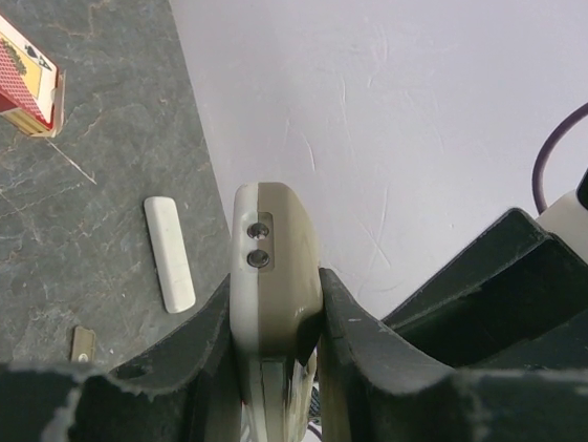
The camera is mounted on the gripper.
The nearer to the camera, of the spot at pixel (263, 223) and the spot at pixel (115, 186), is the spot at pixel (263, 223).
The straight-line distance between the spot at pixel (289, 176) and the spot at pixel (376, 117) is 17.7 cm.
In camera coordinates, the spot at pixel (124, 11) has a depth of 57.2 cm.
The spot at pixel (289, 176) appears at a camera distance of 79.1 cm.
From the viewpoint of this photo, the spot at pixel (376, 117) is 75.8 cm away.
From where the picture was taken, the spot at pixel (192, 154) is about 68.8 cm away.
